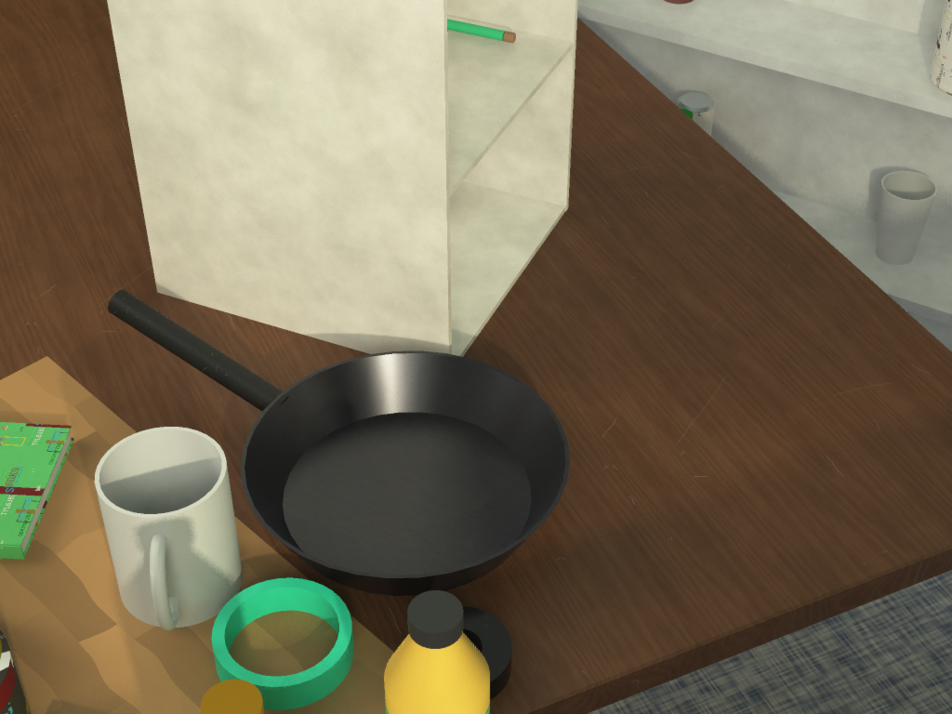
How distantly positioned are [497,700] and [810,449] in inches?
13.51

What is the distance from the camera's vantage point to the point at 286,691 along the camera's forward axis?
95.7 cm

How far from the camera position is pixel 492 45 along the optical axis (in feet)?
4.245

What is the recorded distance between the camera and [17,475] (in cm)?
111.6

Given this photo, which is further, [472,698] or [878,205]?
[878,205]

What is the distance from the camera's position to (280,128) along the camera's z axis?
3.743 feet

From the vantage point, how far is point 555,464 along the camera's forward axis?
3.600 feet

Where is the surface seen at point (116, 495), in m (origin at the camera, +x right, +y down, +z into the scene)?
(-0.246, 0.095, 1.020)

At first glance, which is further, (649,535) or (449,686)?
(649,535)

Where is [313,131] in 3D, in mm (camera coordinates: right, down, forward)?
(-123, -171, 1129)

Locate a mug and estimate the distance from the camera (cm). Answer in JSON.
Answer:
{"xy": [172, 541], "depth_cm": 96.9}

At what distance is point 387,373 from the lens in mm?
1180

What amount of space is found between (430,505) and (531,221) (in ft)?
1.240

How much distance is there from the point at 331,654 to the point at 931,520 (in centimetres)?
45.5

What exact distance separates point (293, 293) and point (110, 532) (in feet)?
1.058

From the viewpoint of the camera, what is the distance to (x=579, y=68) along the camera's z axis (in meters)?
1.625

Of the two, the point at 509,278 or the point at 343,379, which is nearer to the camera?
the point at 343,379

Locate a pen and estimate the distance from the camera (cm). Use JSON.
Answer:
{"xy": [481, 31], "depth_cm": 129.9}

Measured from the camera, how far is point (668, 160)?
148.1cm
